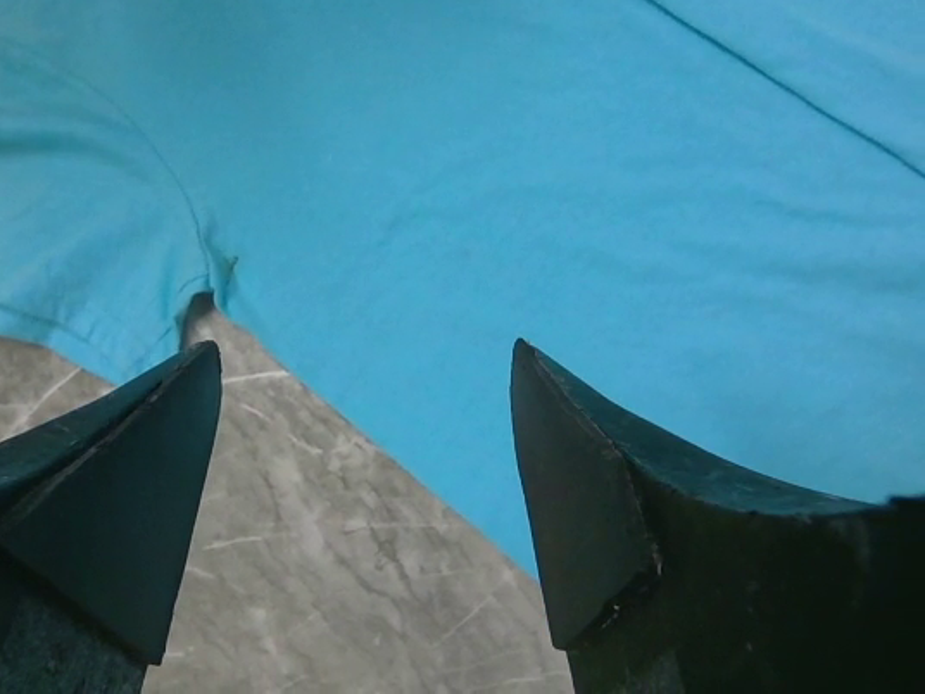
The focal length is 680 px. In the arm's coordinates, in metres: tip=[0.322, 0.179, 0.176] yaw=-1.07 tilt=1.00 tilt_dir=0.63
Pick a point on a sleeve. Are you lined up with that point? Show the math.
Sleeve: pixel (64, 249)
Spot straight below the gripper: (450, 356)
Offset right in the image ≈ -0.200 m
Offset up in the image ≈ 0.056 m
Image right, in the arm's axes = (cos(yaw), sin(yaw)) = (cos(-1.07), sin(-1.07)) = (0.480, -0.877)
Image up, in the arm's axes = (-sin(yaw), cos(yaw)) = (0.877, 0.480)
Move = offset right * image right + offset up * image up = -0.200 * (0.480, -0.877) + 0.056 * (0.877, 0.480) = (-0.047, 0.202) m
New position = tip + move = (0.322, 0.179) + (-0.047, 0.202) = (0.275, 0.381) m
Length of the move = sqrt((-0.047)^2 + 0.202^2) = 0.207 m
Lined up (within 0.02 m)? 0.207 >= 0.02, so no
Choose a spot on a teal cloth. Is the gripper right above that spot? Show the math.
Teal cloth: pixel (589, 111)
Spot straight below the gripper: (450, 356)
Offset right in the image ≈ 0.064 m
Offset up in the image ≈ 0.109 m
Image right, in the arm's axes = (cos(yaw), sin(yaw)) = (cos(-1.07), sin(-1.07)) = (0.480, -0.877)
Image up, in the arm's axes = (-sin(yaw), cos(yaw)) = (0.877, 0.480)
Move = offset right * image right + offset up * image up = 0.064 * (0.480, -0.877) + 0.109 * (0.877, 0.480) = (0.126, -0.004) m
New position = tip + move = (0.322, 0.179) + (0.126, -0.004) = (0.448, 0.175) m
Length of the move = sqrt(0.126^2 + (-0.004)^2) = 0.126 m
Lined up (within 0.02 m)? 0.126 >= 0.02, so no
